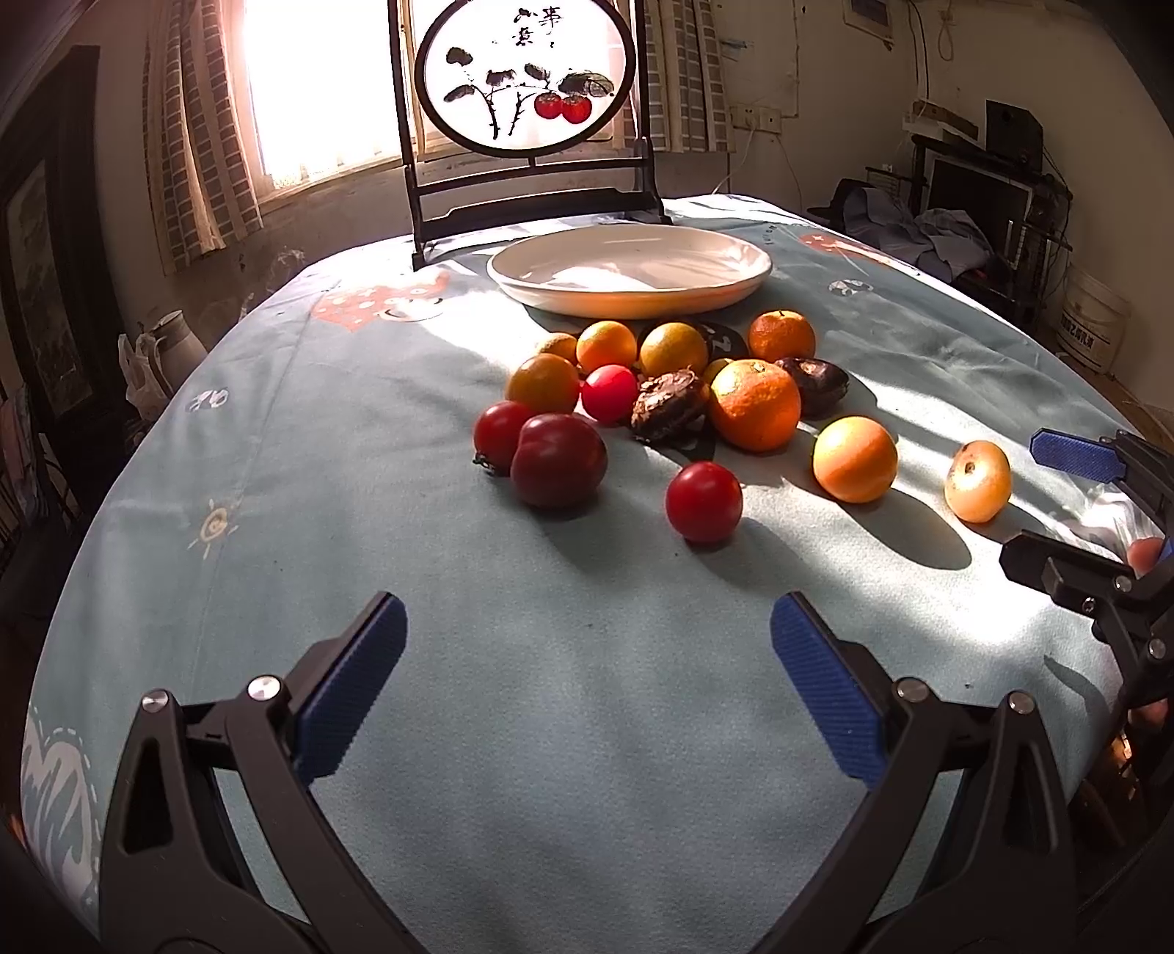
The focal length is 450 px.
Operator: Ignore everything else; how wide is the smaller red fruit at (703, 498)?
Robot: ~2.9 cm.
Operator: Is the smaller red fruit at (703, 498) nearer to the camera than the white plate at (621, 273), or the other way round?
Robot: The smaller red fruit.
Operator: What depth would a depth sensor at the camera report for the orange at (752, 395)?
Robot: ~19.2 cm.
